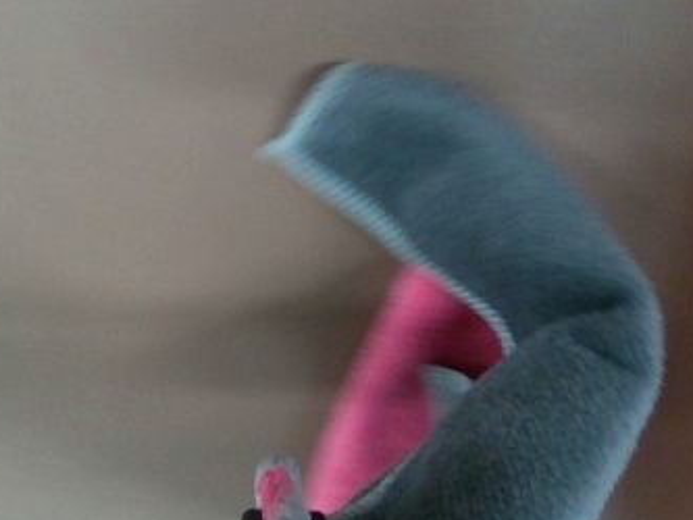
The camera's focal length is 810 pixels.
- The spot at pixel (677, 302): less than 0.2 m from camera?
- no
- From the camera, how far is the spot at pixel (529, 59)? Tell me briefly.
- Maybe 0.228 m.
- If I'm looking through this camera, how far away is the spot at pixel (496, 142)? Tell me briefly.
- Looks like 0.221 m.
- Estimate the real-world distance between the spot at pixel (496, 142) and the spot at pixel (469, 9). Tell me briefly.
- About 0.037 m.
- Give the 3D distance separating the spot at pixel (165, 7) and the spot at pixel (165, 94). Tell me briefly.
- approx 0.023 m
